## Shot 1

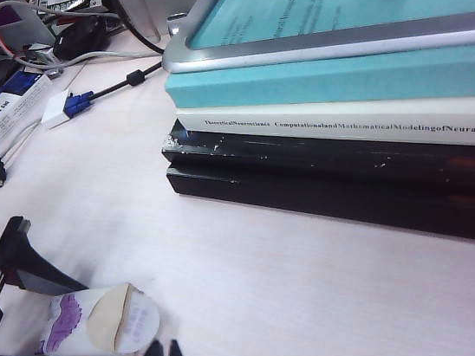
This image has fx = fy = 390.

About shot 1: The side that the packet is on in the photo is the left.
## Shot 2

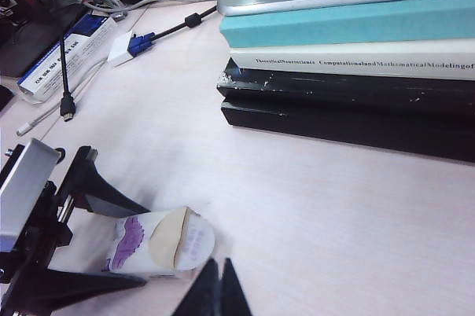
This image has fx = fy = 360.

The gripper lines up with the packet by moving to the left.
